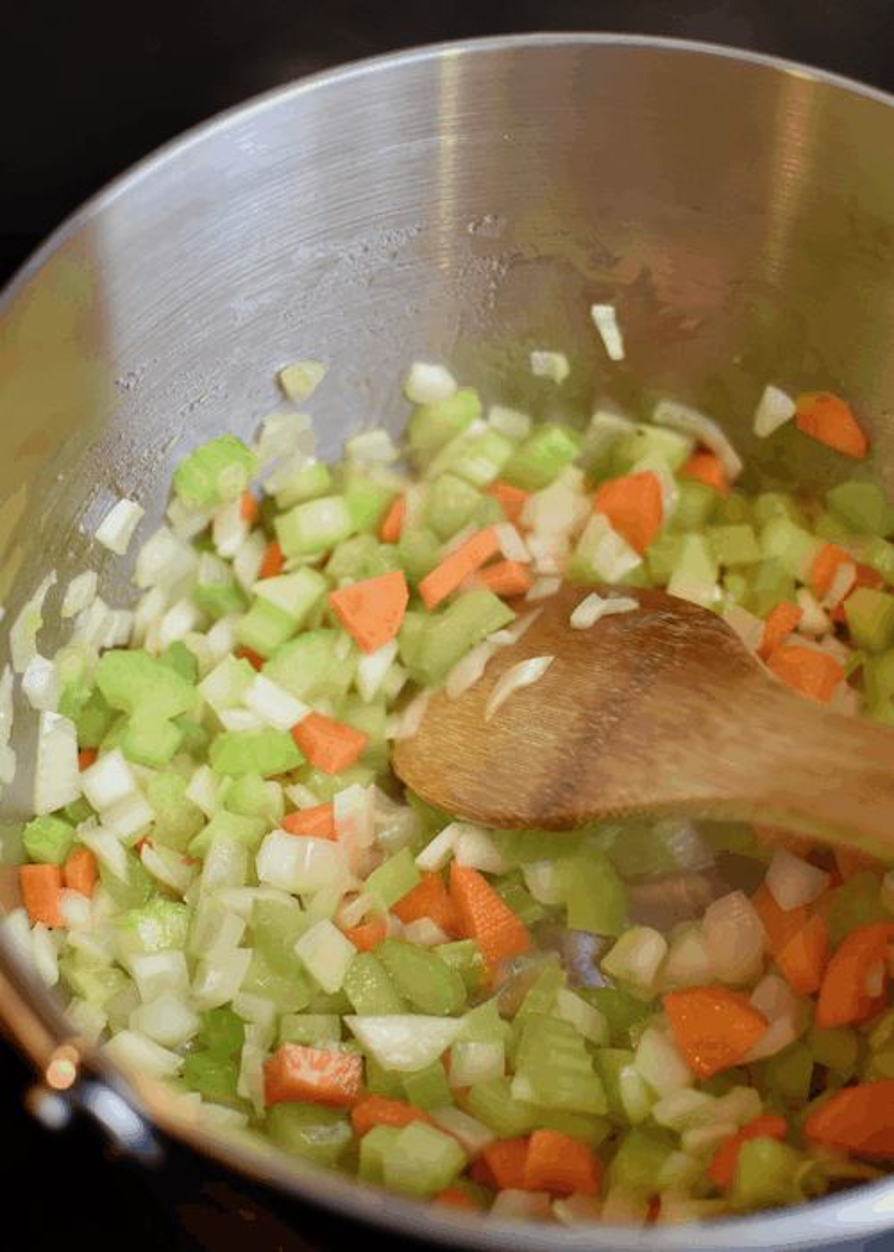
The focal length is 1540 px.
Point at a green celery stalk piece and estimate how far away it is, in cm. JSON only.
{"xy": [143, 685], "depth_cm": 24.5}
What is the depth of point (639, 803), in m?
0.233
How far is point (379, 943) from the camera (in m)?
0.235
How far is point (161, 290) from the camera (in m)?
0.234
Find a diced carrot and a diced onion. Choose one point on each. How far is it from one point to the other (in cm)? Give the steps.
Diced carrot: at (487, 916), depth ≈ 23.9 cm
Diced onion: at (56, 764), depth ≈ 23.6 cm
Offset in the image plane ≈ 7.0 cm
Depth offset = 23.9 - 23.6 = 0.3 cm
Straight-line distance = sqrt(offset in the image plane^2 + depth offset^2) = sqrt(7.0^2 + 0.3^2) = 7.0 cm
